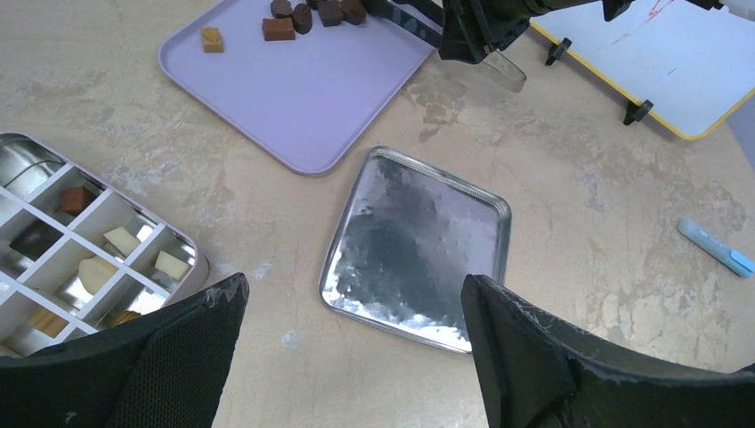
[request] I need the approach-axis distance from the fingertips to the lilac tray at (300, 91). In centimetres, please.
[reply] Around 31.6 cm forward.
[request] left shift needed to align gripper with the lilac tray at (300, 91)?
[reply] Yes.
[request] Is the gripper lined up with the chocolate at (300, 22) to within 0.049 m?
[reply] No.
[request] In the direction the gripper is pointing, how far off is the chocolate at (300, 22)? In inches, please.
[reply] Roughly 15.4 in ahead of the tips.
